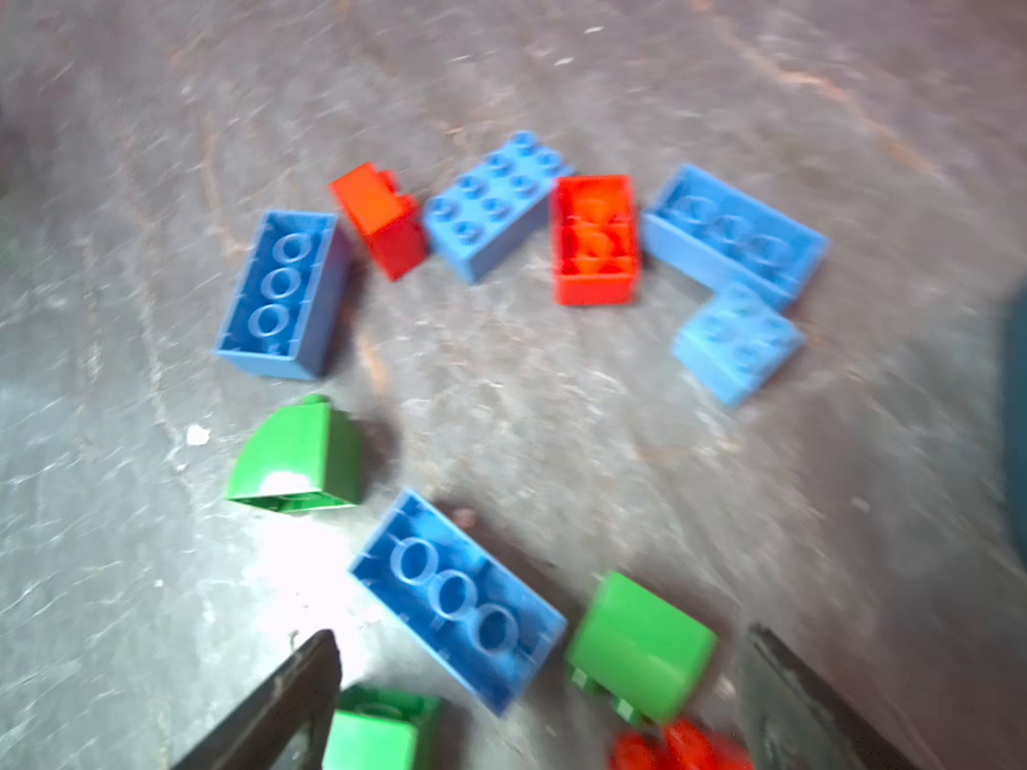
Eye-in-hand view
Horizontally in the camera view, the space between the blue brick located at (458,600) and the green brick located at (638,647) lies on which side of the green brick located at (638,647), right or left?
=> Left.
For a viewer looking at a mirror reflection of this photo, which item sits on the left-hand side, the blue brick located at (458,600) or the green brick located at (638,647)?
=> The green brick.
